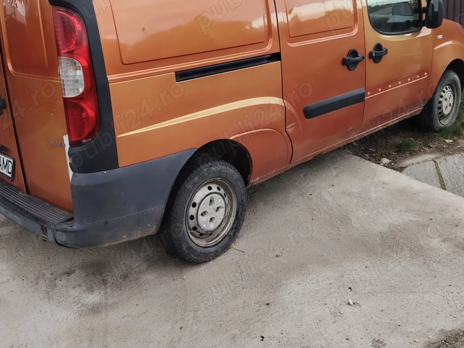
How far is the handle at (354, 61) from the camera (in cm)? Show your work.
Edge pixels: (356, 49), (342, 65)
Real size ≈ 13.9 cm
Apparent size = √((356 - 342)² + (65 - 49)²) = 21 px
Focal length ≈ 510 px
Distance from the camera = focal length × real size / apparent size = 510 × 13.9 / 21 = 337.6 cm
